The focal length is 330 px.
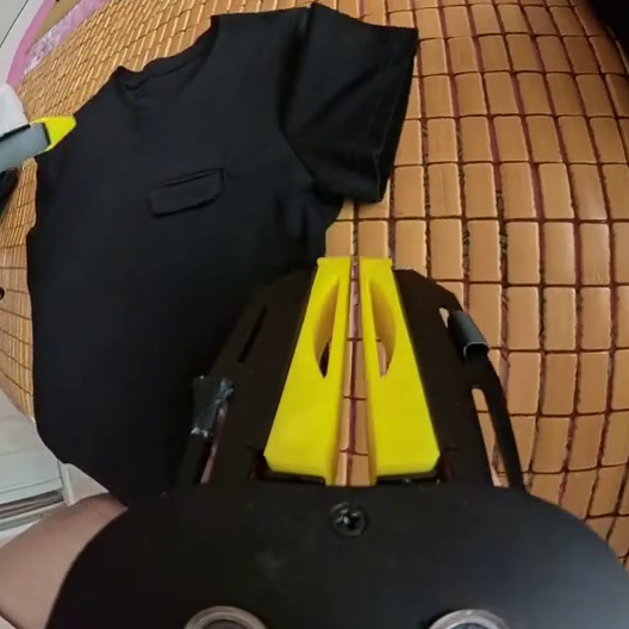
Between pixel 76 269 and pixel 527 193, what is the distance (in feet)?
1.234

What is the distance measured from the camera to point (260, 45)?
0.210 m

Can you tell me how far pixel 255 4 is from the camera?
0.718ft

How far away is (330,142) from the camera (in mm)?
183

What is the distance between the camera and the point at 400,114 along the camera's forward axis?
0.552ft

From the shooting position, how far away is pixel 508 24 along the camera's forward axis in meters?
0.137

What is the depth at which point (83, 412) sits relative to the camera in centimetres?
28.2

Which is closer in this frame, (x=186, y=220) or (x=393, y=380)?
(x=393, y=380)

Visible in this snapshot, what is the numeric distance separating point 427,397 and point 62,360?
1.208 ft

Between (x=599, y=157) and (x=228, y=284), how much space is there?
0.232 meters

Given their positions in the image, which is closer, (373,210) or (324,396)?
(324,396)

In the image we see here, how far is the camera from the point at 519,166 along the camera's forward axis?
0.142 metres

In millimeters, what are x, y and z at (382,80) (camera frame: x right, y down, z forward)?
(40, -145, 171)

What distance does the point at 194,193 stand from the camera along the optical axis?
0.737 ft

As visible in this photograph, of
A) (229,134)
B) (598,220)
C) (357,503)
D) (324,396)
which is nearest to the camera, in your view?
(357,503)

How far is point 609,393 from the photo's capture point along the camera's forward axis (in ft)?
0.414

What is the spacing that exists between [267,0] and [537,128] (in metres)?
0.260

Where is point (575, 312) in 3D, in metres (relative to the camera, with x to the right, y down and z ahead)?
(0.128, 0.004, 0.133)

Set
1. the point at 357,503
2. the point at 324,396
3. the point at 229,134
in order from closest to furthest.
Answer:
the point at 357,503
the point at 324,396
the point at 229,134

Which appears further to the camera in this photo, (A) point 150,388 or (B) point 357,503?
(A) point 150,388

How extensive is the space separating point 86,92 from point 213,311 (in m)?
0.401

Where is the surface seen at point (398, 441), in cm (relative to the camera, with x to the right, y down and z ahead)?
(1.6, 2.6, 6.4)

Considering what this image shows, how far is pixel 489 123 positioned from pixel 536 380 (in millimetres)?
142
